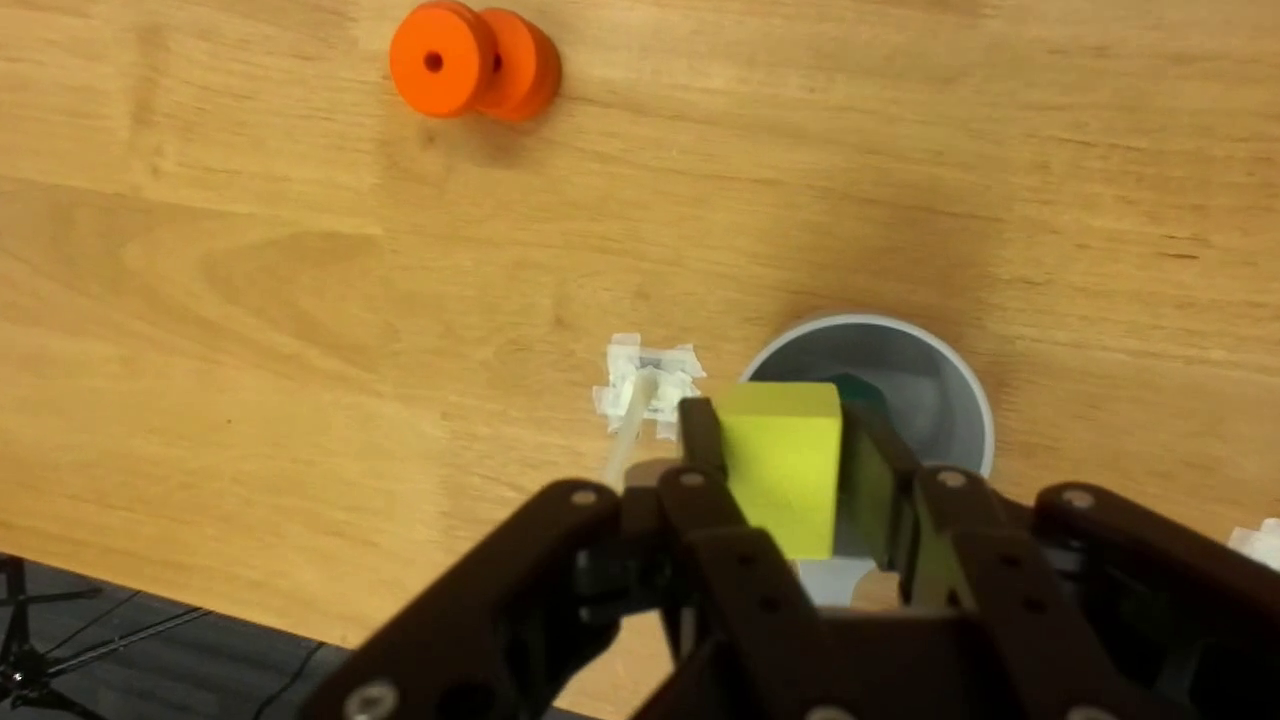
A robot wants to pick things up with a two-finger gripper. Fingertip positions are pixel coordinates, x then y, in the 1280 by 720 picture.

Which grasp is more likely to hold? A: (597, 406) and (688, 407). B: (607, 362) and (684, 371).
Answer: A

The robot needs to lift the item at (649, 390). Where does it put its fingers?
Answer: [[607, 411], [675, 399]]

